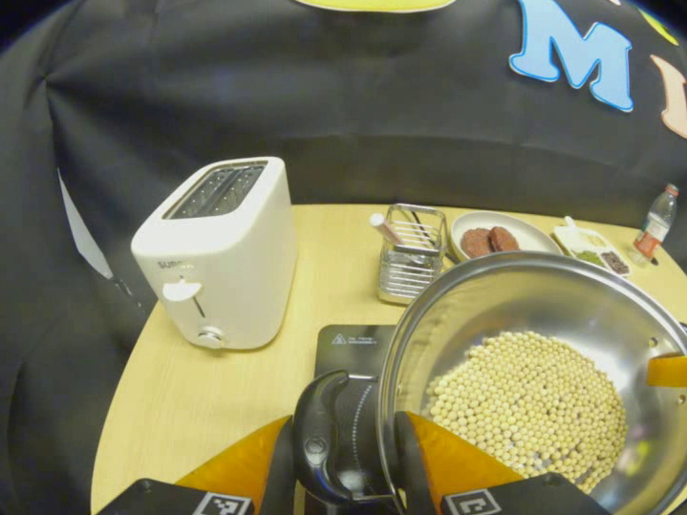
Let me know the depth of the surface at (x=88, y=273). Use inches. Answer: 21.3 in
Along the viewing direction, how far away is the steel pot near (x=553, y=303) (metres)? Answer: 0.232 m
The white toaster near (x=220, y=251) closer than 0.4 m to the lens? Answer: yes
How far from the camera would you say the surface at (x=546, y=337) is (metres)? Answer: 0.232 m
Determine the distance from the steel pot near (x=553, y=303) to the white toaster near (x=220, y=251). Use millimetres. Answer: 309 mm
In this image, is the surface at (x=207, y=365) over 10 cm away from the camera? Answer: yes
